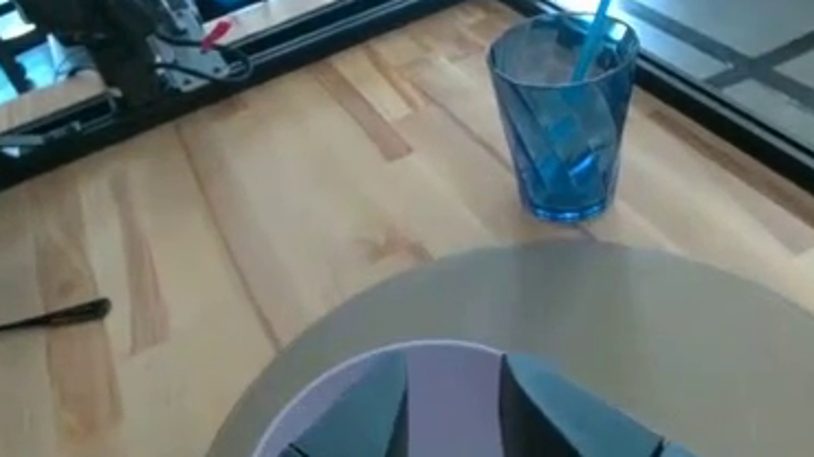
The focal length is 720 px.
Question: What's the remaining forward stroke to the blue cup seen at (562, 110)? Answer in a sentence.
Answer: Moving straight along its axis, the tool tip reaches the level of the blue cup seen at (562, 110) after 0.328 m.

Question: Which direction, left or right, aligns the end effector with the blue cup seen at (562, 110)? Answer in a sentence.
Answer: With the gripper as reference, the blue cup seen at (562, 110) sits to the right.

